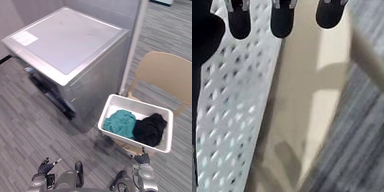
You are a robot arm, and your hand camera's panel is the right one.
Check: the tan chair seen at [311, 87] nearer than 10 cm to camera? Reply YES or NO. NO
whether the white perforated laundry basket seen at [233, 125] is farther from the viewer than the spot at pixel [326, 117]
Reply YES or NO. NO
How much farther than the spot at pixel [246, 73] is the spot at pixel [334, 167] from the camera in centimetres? by 43.2 cm
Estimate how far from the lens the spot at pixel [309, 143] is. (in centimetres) Around 20.8 cm.
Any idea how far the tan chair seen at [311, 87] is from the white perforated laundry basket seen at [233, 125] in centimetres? Estimated: 7.0 cm.
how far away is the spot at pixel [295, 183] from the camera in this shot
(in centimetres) It's roughly 20.4 cm from the lens.
